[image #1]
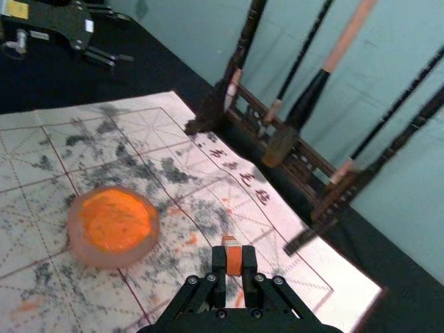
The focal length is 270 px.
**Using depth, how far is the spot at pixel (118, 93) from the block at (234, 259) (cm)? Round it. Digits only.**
43

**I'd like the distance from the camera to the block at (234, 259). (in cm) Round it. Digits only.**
16

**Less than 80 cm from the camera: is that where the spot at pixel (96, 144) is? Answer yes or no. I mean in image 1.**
yes

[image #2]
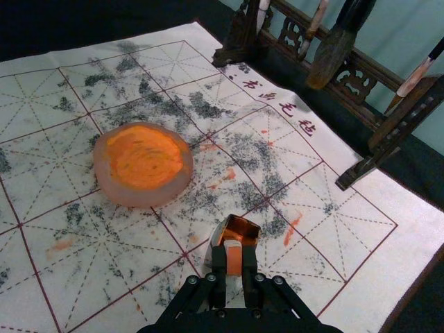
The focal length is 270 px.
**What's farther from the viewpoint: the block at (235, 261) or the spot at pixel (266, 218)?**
spot at pixel (266, 218)

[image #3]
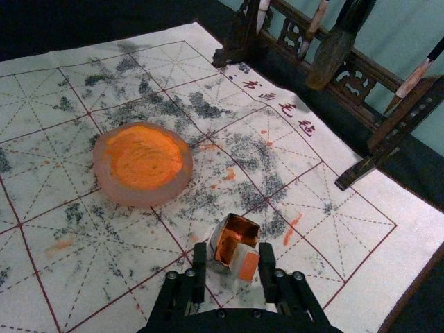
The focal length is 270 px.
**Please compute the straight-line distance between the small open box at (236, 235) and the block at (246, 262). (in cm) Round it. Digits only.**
6

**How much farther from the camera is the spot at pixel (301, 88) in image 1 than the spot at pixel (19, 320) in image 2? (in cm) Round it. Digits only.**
28

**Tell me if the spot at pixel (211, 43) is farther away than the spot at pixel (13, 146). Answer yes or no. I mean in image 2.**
yes

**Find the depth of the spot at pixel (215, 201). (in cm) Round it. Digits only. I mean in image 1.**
37

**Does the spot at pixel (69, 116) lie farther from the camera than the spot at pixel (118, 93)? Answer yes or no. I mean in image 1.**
no

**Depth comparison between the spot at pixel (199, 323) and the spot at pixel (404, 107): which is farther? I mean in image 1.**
spot at pixel (404, 107)

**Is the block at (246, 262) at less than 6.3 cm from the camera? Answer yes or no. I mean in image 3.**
no

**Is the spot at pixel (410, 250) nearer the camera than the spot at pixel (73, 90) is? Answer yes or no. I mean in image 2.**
yes

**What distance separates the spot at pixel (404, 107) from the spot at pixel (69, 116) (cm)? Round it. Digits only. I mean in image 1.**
48

